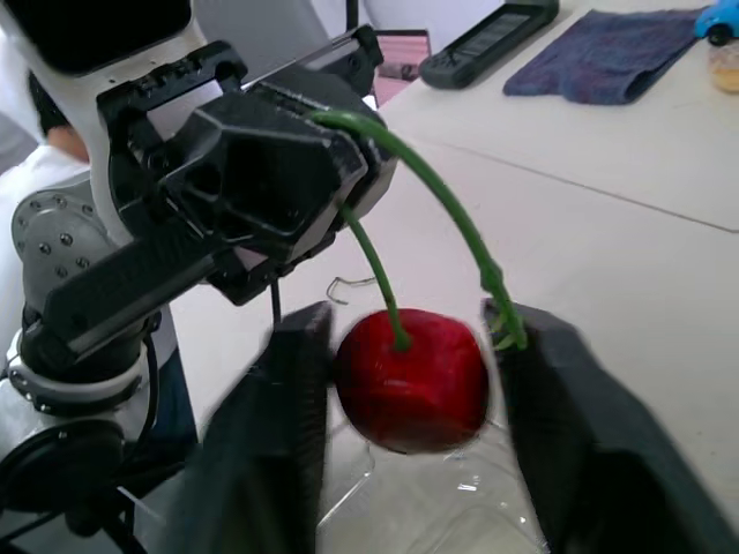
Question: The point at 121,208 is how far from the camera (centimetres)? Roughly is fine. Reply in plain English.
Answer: The depth of the point at 121,208 is 11 centimeters.

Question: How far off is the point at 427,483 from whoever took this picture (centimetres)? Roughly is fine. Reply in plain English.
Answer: The estimated depth of the point at 427,483 from the camera is 27 centimeters.

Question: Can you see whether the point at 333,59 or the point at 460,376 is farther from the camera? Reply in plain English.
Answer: Checking the point at 333,59 against the point at 460,376, the farther from the camera turns out to be the point at 333,59.

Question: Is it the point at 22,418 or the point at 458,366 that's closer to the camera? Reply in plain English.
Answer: Measured from the camera, the closer of the point at 22,418 and the point at 458,366 is the point at 458,366.

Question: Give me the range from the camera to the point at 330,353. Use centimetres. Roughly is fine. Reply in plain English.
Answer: The point at 330,353 has a depth from the camera of 10 centimeters.

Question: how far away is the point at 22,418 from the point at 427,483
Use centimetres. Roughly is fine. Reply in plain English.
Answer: The distance of the point at 427,483 from the point at 22,418 is about 23 centimeters.

